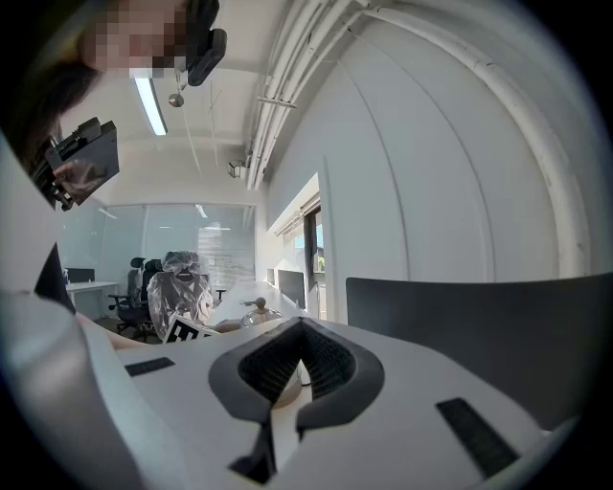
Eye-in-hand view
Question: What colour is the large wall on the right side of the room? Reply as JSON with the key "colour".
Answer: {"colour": "white"}

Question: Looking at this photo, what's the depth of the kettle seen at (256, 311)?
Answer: 0.297 meters.

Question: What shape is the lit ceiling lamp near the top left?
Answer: A long, thin strip

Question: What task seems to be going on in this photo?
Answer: A gripper seems to be being used to handle a glass pot or something near it on a table.

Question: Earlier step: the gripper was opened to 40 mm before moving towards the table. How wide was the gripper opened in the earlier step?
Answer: The gripper was opened to 40 mm.

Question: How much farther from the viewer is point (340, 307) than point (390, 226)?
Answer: 0.285 meters.

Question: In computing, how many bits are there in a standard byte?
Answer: A standard byte has eight bits.

